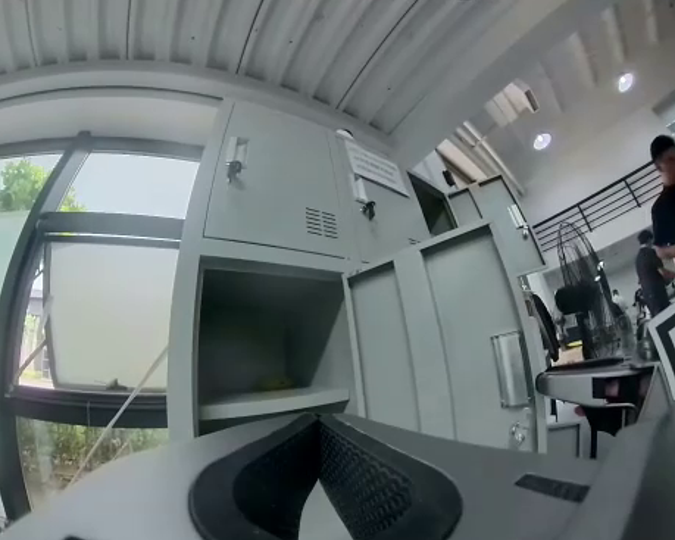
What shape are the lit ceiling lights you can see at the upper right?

They look round.

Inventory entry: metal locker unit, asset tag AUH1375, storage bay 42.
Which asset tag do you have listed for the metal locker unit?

The metal locker unit's asset tag is AUH1375.

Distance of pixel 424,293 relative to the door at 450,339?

It's about 74mm.

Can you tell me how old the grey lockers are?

I can't tell their age from the photo.

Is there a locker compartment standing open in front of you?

Yes, one is open.

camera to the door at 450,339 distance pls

280mm or so.

